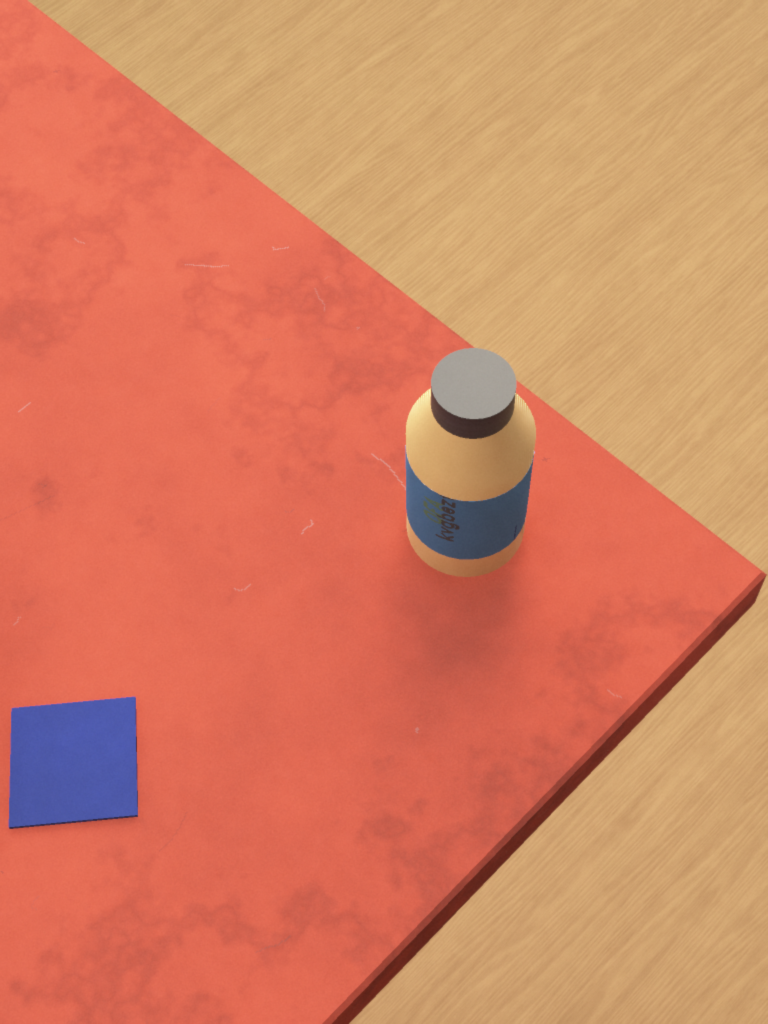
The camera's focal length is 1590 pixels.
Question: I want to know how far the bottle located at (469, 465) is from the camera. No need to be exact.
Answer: About 567 mm from the camera.

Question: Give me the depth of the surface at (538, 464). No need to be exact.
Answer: Estimated at 659 mm.

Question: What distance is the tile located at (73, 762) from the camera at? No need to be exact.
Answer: Roughly 596 mm.

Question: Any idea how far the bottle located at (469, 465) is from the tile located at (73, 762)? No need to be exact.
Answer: Close to 186 mm.

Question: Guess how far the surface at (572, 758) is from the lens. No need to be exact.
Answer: Somewhere near 595 mm.

